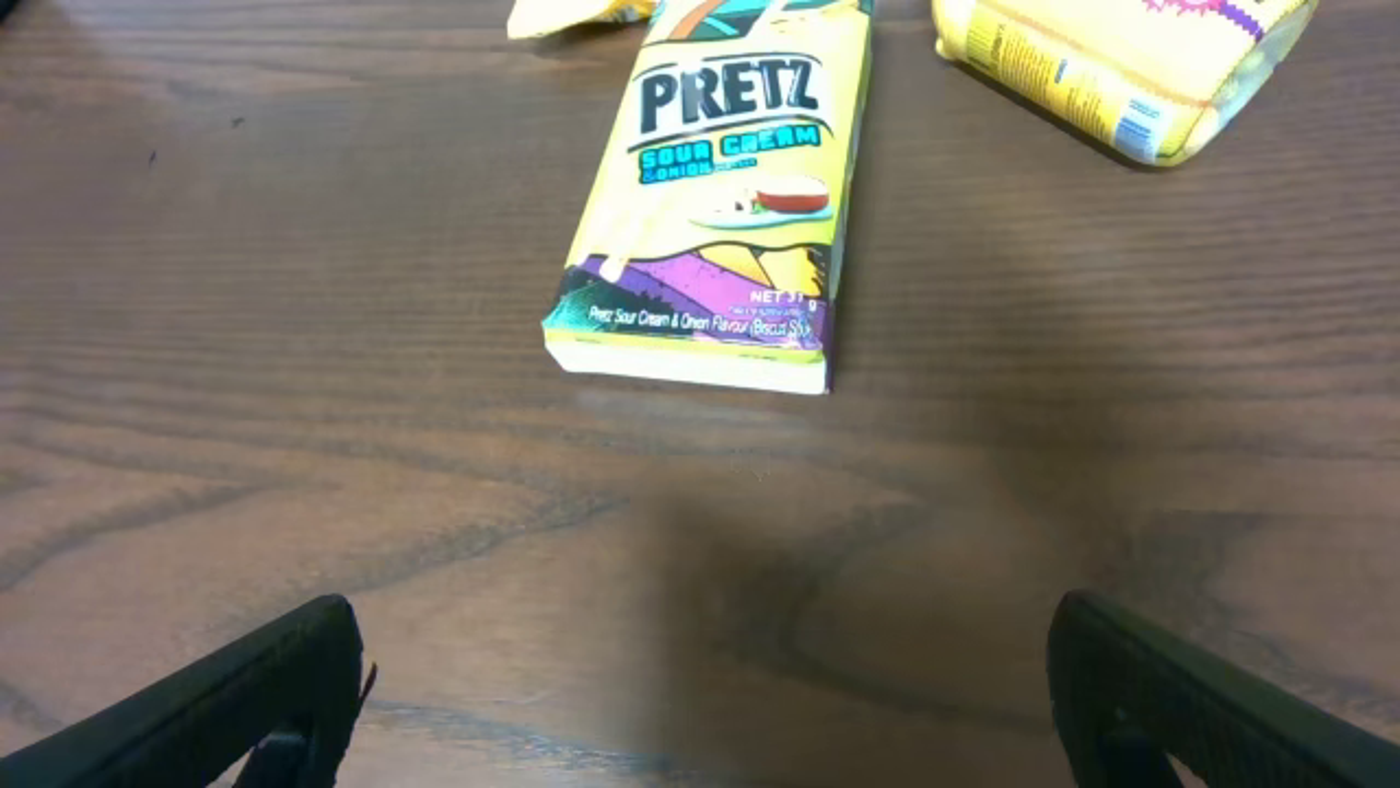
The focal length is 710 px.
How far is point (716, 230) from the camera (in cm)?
19.3
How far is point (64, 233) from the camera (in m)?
0.276
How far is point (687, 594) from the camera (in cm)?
17.9
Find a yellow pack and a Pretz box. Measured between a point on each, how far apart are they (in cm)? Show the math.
Yellow pack: pixel (1127, 64), depth: about 19.6 cm
Pretz box: pixel (712, 187), depth: about 20.0 cm
Gap across the image: about 12.1 cm
Depth gap = 20.0 - 19.6 = 0.4 cm
Distance = sqrt(gap across the image^2 + depth gap^2) = sqrt(12.1^2 + 0.4^2) = 12.1 cm
